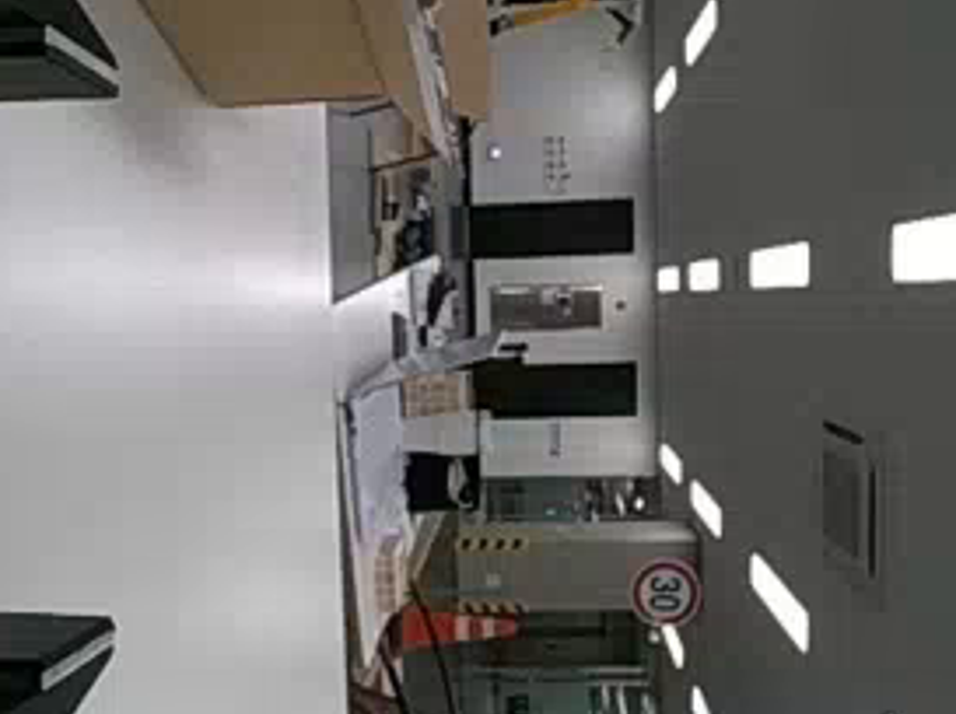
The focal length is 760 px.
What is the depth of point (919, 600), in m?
3.413
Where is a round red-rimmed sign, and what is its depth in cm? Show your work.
Pixel: (667, 589)
Opposite edges: (632, 593), (698, 593)
Size in the image = 698 - 632 = 66 px
Actual size ≈ 45.5 cm
Distance from the camera = focal length · actual size / size in the image = 760 · 45.5 / 66 = 523.9 cm
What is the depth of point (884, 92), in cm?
355.4
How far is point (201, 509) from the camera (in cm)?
49.8
